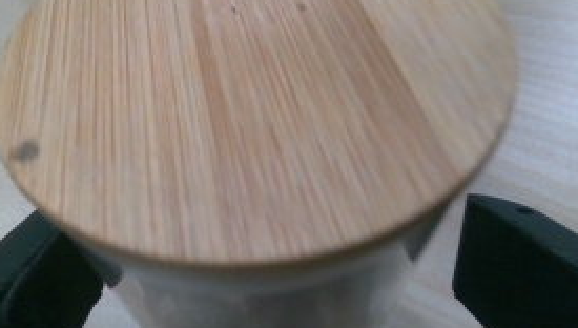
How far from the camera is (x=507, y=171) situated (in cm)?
15.6

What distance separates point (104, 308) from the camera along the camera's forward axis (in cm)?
12.5

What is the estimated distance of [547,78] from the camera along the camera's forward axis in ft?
0.60

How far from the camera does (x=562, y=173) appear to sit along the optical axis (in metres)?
0.16

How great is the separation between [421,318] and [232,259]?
0.293 ft

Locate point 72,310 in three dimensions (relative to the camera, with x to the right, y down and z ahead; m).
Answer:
(-0.039, 0.026, 0.077)

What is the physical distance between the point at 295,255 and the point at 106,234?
24 mm

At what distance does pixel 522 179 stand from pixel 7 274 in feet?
0.48

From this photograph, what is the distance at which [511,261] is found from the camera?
0.270 ft

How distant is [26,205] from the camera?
14.5cm

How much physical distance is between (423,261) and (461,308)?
0.052ft

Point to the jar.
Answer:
(253,95)

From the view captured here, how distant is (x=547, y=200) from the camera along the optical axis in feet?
0.49

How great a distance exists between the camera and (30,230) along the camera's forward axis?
72mm

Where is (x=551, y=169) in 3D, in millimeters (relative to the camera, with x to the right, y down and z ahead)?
(84, 2, 157)
